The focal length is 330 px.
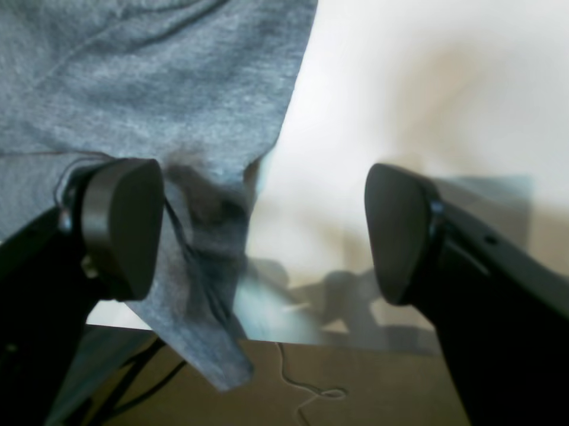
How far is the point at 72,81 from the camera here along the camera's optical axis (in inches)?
5.53

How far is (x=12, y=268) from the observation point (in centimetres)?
5.4

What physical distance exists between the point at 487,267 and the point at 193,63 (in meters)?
0.115

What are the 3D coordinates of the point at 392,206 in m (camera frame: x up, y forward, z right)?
(0.002, 0.085, 0.027)

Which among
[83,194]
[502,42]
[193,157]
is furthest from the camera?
[193,157]

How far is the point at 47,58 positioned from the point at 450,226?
0.175m

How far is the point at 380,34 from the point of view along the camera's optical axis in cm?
10.3

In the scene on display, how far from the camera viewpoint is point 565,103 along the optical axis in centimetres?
9.7

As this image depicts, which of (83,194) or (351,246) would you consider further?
(351,246)

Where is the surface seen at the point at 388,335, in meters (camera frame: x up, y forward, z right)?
(-0.051, 0.137, 0.043)

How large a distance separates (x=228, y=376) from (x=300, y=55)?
128 mm

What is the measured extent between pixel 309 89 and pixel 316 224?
51mm

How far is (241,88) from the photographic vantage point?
12.3 centimetres

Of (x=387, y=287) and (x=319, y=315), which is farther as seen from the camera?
(x=319, y=315)

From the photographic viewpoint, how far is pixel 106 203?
6.8 centimetres

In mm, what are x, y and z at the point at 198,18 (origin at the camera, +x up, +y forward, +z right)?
(71, 117, -31)

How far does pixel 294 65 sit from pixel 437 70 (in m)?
0.045

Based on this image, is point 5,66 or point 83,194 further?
point 5,66

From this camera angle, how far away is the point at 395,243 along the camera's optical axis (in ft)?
0.272

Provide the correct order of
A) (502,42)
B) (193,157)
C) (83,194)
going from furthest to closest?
(193,157), (502,42), (83,194)

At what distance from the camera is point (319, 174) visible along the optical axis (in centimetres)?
12.4

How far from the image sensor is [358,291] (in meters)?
0.135
